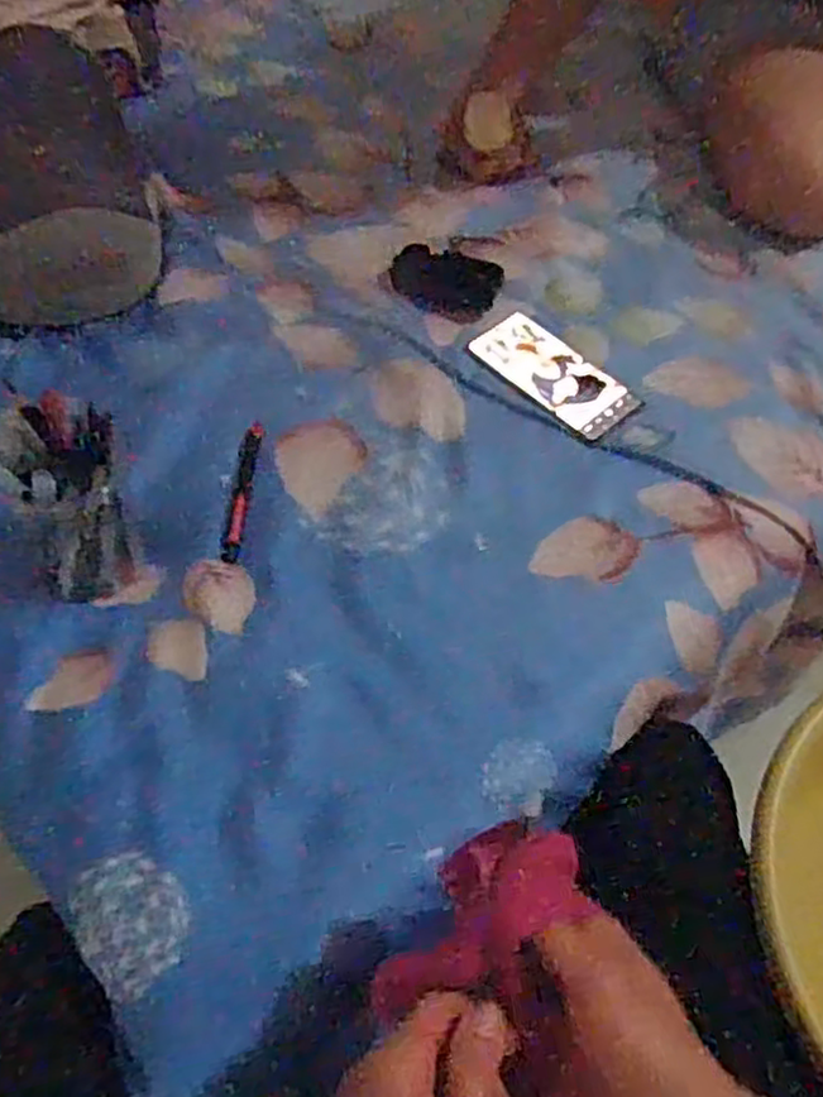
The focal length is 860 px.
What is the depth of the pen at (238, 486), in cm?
71.2
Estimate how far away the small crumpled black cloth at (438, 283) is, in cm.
87.1
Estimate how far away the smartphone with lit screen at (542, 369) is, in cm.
79.9
